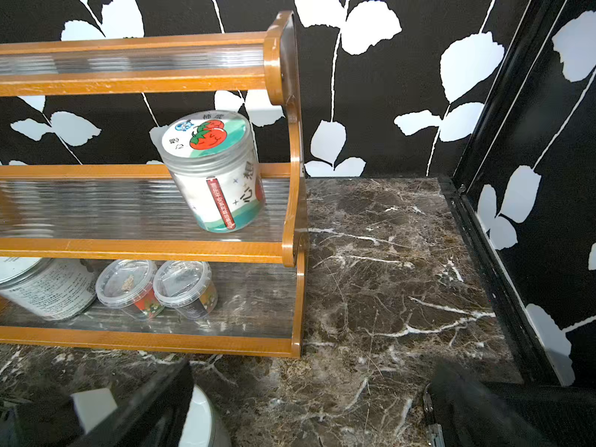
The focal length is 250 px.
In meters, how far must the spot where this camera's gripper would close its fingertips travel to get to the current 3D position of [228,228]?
0.196

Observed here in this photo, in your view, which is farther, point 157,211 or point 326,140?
point 326,140

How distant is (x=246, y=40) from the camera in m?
0.229

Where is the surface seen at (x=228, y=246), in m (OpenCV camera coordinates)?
(-0.069, 0.022, 0.256)

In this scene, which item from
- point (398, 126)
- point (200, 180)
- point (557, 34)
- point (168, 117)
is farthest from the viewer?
point (168, 117)

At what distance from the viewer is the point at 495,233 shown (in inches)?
18.32

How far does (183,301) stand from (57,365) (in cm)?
21.2

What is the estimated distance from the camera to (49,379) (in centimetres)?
34.0

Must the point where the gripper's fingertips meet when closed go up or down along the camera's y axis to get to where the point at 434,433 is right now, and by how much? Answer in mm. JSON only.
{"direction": "down", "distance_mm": 138}

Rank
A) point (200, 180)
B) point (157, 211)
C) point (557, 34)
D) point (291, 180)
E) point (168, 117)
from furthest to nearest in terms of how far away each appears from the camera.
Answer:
point (168, 117), point (557, 34), point (157, 211), point (291, 180), point (200, 180)

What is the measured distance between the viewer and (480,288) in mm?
367

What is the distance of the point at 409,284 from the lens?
1.254 ft

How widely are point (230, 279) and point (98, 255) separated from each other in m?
0.186

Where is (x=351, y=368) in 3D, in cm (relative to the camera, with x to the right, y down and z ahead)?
(6.9, 17.4, 31.4)

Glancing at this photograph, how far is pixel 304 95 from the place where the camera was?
0.484m

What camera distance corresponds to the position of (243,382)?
0.316 meters

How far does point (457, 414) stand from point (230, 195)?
21.7cm

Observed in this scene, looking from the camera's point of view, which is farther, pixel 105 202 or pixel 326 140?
pixel 326 140

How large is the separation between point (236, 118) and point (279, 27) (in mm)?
91

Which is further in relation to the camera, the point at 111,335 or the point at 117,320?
the point at 117,320

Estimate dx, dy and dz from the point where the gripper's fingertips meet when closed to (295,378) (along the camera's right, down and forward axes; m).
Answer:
(-0.007, 0.130, 0.219)

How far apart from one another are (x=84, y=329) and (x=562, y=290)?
0.671 m

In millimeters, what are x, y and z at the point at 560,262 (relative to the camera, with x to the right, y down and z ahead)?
(367, 51, 330)

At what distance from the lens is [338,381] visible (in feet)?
1.002

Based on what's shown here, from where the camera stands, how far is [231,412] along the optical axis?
11.64 inches

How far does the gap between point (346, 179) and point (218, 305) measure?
1.168 ft

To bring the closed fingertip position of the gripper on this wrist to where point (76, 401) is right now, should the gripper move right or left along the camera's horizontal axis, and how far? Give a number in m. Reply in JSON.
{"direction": "left", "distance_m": 0.129}
